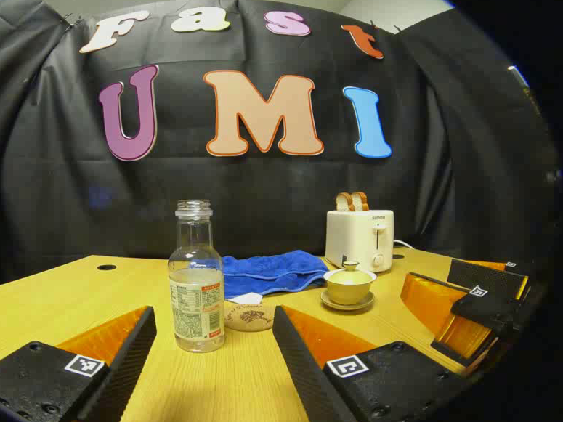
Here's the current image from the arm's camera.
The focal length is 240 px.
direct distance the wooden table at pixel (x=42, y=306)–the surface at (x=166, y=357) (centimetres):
28
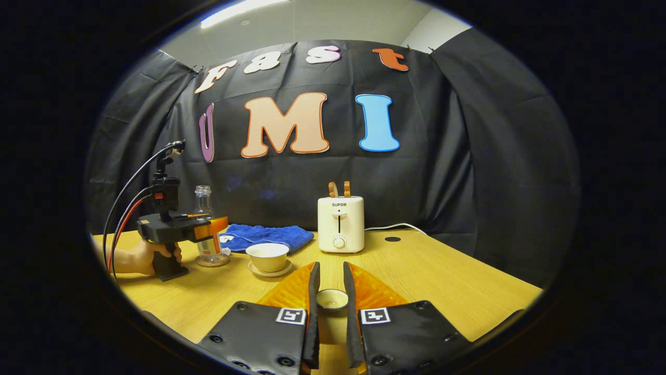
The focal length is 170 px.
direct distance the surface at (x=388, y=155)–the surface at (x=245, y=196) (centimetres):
66
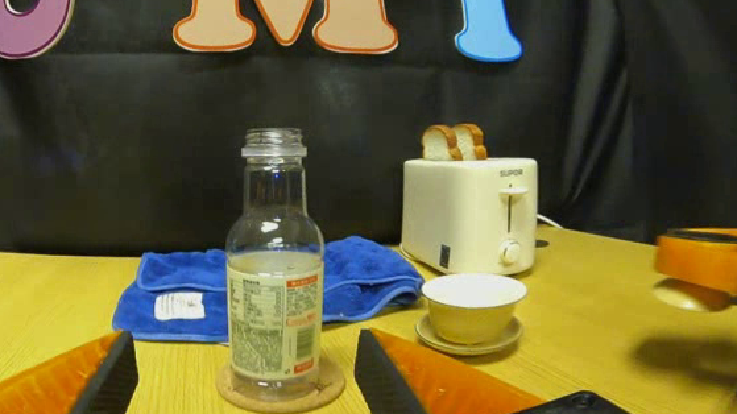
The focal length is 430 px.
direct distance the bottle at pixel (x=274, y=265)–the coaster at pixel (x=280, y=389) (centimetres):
11
